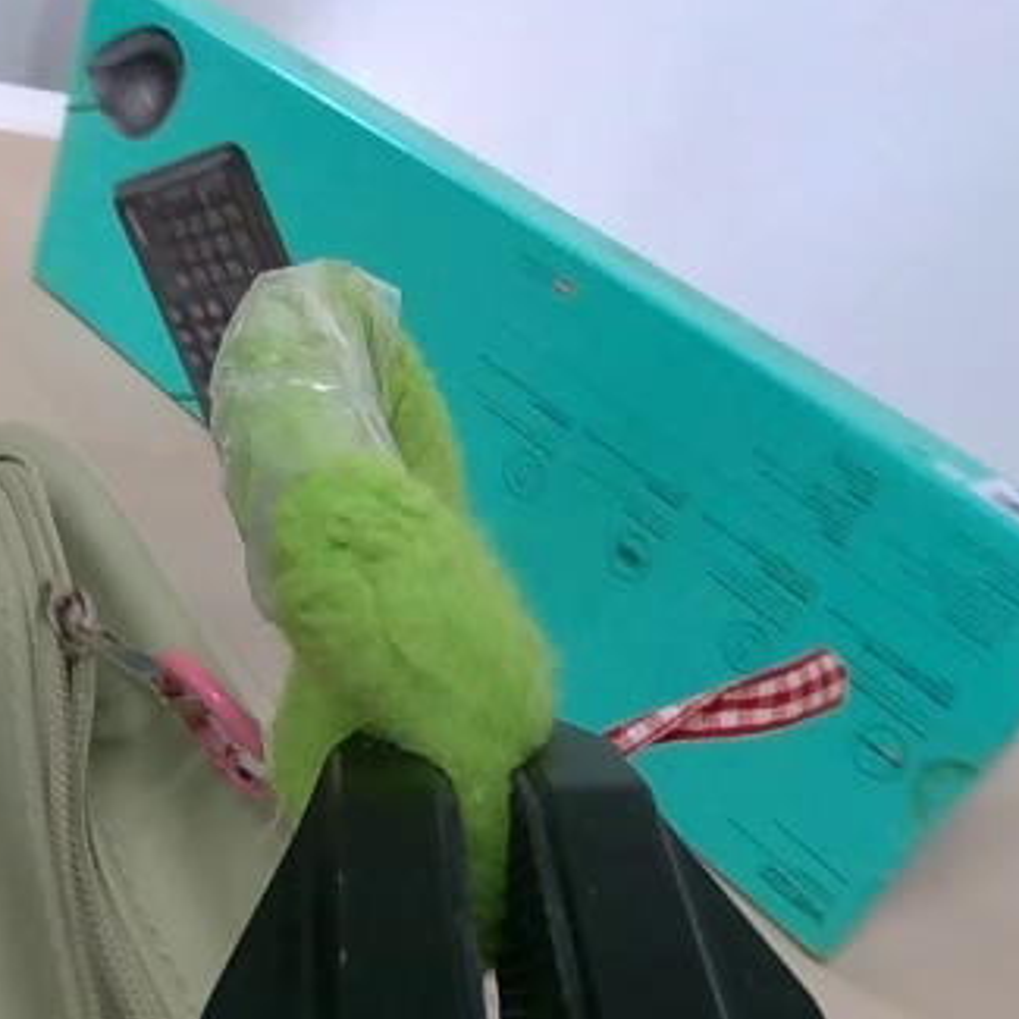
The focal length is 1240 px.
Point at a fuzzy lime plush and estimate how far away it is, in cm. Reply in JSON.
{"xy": [418, 641], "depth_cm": 8.0}
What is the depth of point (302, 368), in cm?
9.6
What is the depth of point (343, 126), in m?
0.480
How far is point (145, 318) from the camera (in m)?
0.582
